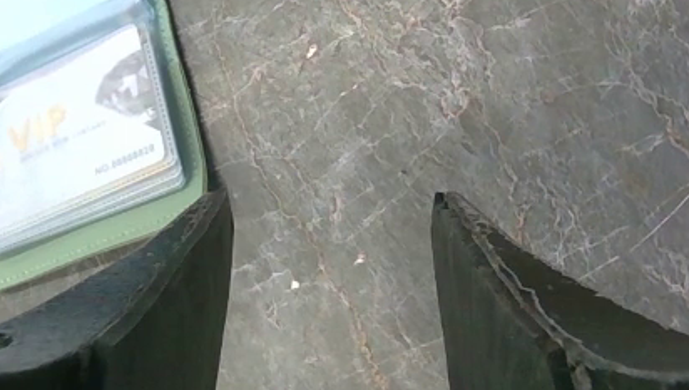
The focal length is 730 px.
> what depth is the surface at x=325, y=124 at
Use centimeters.
24.5
> what depth is the surface at x=336, y=46 at
Use centimeters.
24.5
> what depth is the surface at x=76, y=332 at
Use centimeters.
7.9
> what depth is the surface at x=174, y=313 at
Use centimeters.
9.8
> what depth is the surface at x=445, y=151 at
Use centimeters.
23.3
> what depth is the surface at x=639, y=27 at
Use centimeters.
21.7
